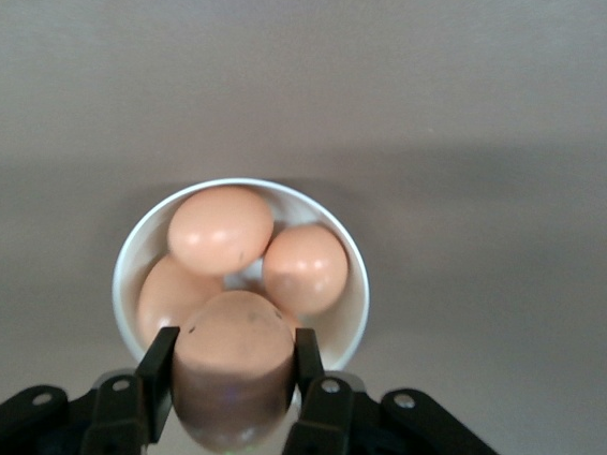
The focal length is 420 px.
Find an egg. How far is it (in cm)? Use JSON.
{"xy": [305, 260], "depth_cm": 18.9}
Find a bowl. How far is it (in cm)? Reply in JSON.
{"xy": [339, 326], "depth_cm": 20.7}
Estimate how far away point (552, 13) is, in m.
0.201
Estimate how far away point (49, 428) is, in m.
0.102
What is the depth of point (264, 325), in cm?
14.1
